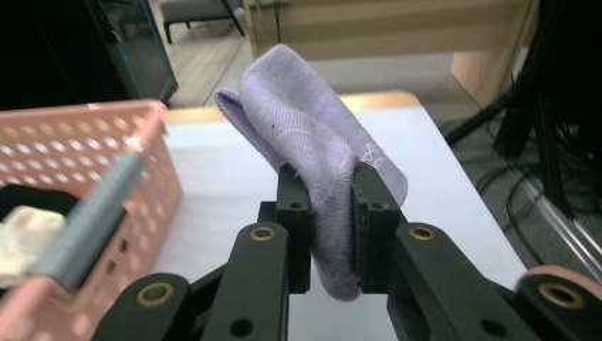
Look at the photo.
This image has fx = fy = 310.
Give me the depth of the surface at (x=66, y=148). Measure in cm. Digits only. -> 24.6
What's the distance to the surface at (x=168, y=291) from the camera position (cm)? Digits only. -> 5.7
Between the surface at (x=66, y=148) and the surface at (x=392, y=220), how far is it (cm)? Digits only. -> 27.3
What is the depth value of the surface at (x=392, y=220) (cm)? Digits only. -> 7.6
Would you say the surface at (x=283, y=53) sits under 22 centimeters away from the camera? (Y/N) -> Y
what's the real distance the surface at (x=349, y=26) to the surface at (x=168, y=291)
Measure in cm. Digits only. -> 144.2
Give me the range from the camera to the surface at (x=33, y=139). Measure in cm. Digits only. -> 24.2
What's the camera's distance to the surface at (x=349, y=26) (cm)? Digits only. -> 132.5
